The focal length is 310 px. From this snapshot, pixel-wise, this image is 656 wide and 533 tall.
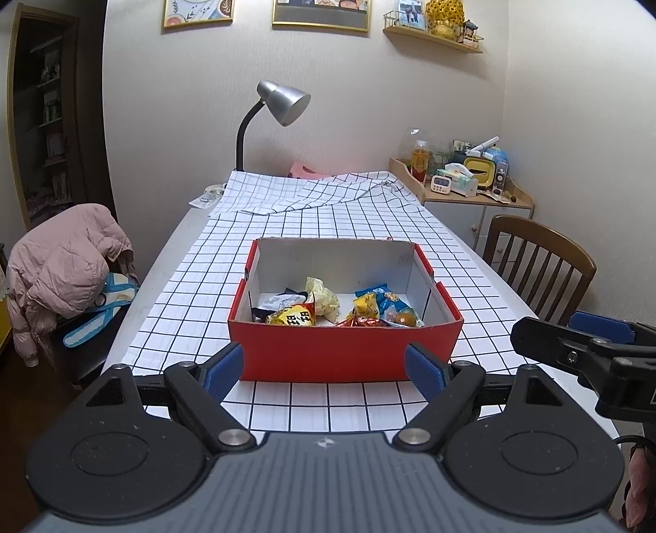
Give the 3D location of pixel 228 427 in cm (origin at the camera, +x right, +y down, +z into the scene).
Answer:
(-2.2, 3.6, 6.3)

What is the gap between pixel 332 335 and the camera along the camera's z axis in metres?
0.329

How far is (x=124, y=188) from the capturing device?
3.648 feet

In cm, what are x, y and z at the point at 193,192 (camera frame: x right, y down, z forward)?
(-55.9, -34.1, 118.7)

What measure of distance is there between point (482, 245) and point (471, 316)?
0.778 metres

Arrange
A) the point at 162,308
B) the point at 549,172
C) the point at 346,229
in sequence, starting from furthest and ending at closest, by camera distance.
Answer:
1. the point at 549,172
2. the point at 346,229
3. the point at 162,308

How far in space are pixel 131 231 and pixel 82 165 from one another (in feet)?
5.036

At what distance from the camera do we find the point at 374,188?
1.046 metres

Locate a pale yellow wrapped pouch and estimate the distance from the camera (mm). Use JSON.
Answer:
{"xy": [324, 296], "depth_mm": 477}

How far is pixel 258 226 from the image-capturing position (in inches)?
31.31

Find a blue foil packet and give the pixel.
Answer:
(388,301)

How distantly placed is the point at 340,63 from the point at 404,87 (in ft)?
0.959

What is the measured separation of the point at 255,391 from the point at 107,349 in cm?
69.8

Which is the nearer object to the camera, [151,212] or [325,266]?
[325,266]

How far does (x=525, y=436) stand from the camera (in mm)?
51

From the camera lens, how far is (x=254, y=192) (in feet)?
3.295

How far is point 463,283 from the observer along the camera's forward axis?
60.3 cm

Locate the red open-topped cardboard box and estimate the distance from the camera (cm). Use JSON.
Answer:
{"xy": [345, 349], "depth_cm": 34.4}

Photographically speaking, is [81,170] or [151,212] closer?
[151,212]

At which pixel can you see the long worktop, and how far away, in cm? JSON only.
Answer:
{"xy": [172, 263], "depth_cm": 62.3}

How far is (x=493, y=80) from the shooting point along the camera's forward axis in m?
1.100

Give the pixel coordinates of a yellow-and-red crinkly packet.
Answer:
[293, 317]
